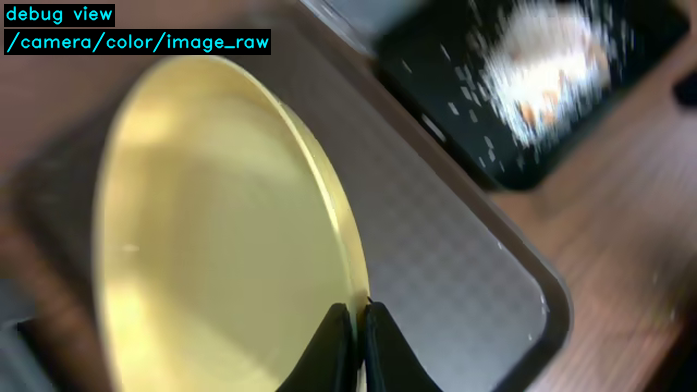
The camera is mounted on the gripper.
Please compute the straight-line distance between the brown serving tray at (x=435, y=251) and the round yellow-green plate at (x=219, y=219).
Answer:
19.6cm
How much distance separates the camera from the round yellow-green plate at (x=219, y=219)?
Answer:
16.7cm
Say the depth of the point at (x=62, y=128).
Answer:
29.7cm
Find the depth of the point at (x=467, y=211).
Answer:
31.4cm
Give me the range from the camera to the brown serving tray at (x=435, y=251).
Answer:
30.5cm
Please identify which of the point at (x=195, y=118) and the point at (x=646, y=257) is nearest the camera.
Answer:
the point at (x=195, y=118)
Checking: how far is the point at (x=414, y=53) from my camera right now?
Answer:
34.0cm
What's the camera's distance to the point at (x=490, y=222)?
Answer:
31.2cm
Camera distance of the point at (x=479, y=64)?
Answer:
34.4cm
